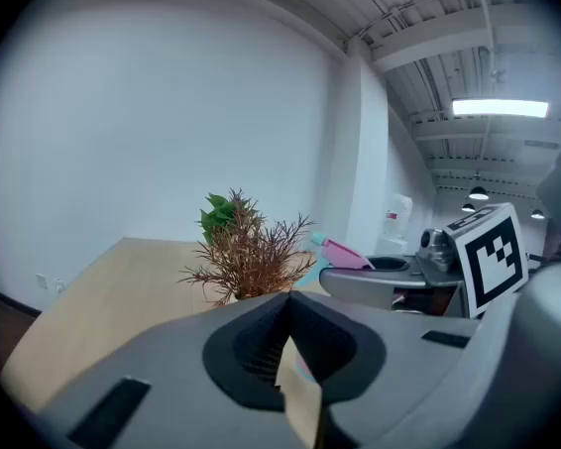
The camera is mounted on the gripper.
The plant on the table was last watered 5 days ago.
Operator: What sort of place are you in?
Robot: I'm in a large indoor room with white walls and an open, industrial-style ceiling.
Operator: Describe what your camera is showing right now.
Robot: A dark gripper reaches over a light wooden table with a reddish-brown and green plant on it, with a pink and teal spray bottle and a black-and-white square marker off to the right.
Operator: Find the distance between the surface at (379,133) and the surface at (332,124). Answer in centimetres. Format: JSON
Robot: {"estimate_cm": 45}
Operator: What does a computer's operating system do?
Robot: It manages the computer's hardware and lets other programs run on it.
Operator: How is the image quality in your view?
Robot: Slightly soft and hazy, with dark corners
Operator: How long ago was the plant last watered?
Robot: 5 days ago
